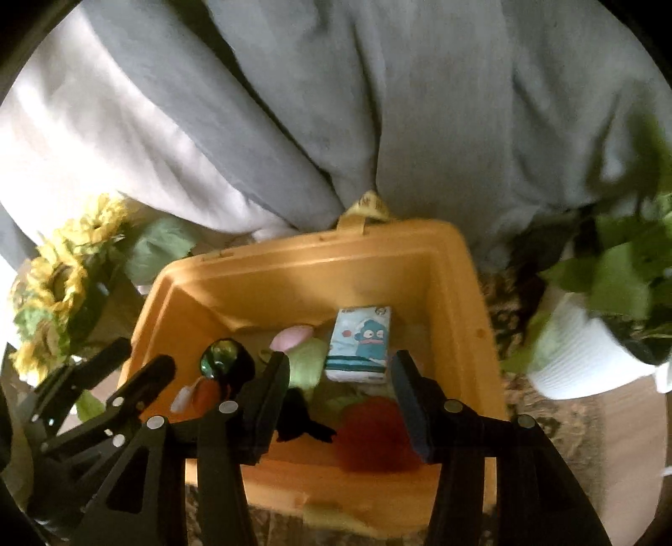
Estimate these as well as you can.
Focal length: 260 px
(1) pos of the light-blue cartoon packet relative to cam, x forward, y left, z up, in cm
Solution: (22.1, -1.9, -4.7)
